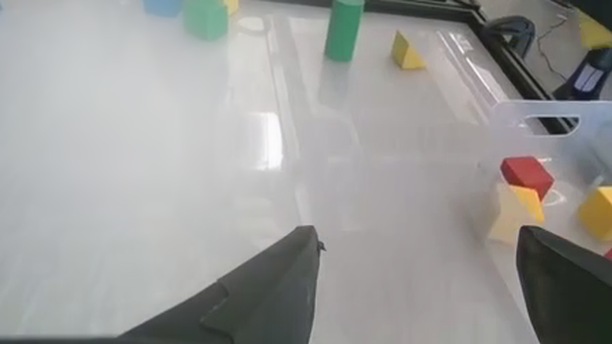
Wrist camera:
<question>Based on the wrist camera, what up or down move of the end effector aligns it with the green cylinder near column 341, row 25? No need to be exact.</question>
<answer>Up: 4 centimeters.</answer>
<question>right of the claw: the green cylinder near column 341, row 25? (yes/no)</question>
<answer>No.</answer>
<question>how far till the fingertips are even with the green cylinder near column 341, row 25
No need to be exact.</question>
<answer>37 centimeters.</answer>
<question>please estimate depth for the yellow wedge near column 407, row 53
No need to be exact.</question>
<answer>47 centimeters.</answer>
